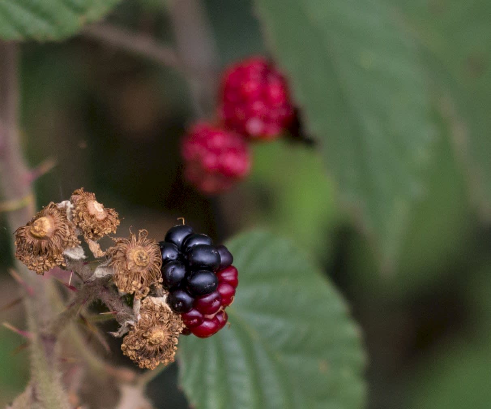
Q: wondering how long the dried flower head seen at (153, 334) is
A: About 0.4 inches.
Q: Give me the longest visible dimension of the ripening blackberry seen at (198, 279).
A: About 0.7 inches.
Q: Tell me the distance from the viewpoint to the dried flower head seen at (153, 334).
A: About 4.8 inches.
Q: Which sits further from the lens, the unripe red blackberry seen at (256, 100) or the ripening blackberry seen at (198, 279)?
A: The unripe red blackberry.
